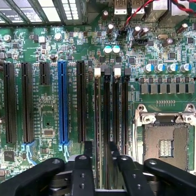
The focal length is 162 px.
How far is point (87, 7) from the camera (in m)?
0.173
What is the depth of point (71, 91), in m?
0.186
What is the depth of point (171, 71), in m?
0.181
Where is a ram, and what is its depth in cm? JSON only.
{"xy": [98, 111], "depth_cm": 18.4}
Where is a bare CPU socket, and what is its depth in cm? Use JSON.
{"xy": [166, 144], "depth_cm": 18.4}
